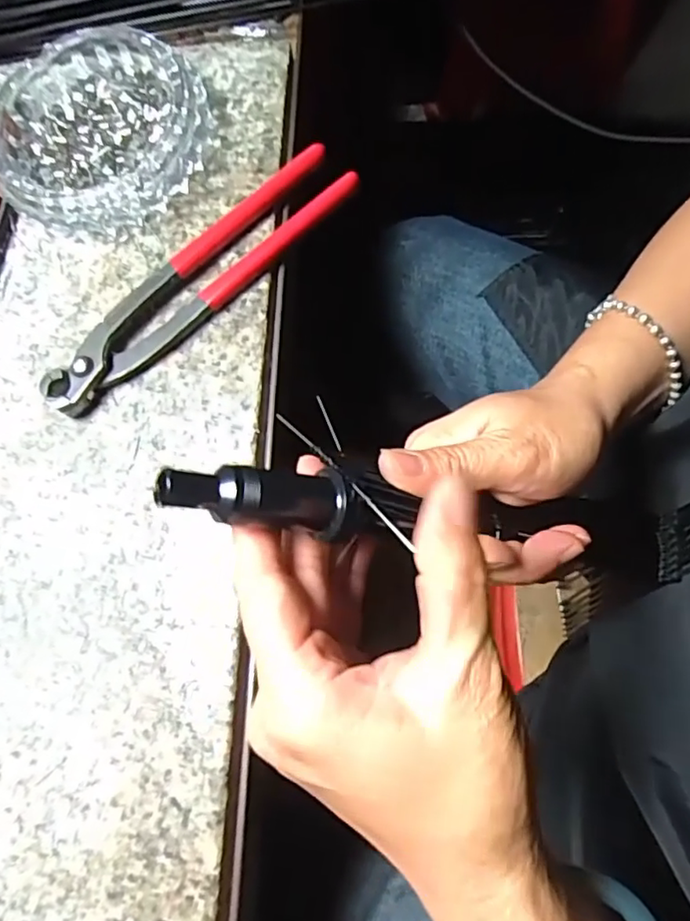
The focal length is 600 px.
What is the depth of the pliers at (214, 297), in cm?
32.1
